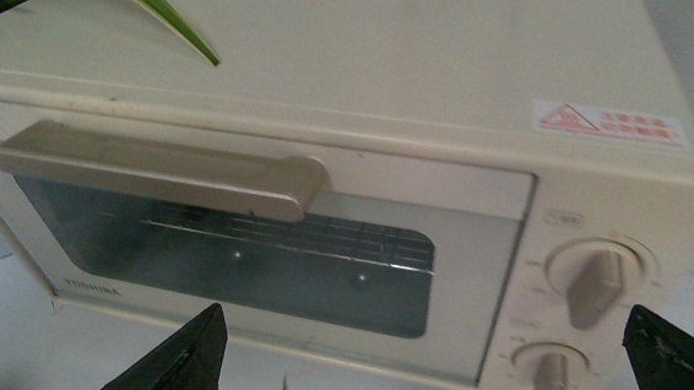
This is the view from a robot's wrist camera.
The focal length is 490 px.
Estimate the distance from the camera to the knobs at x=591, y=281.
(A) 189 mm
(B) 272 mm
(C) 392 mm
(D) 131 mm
A
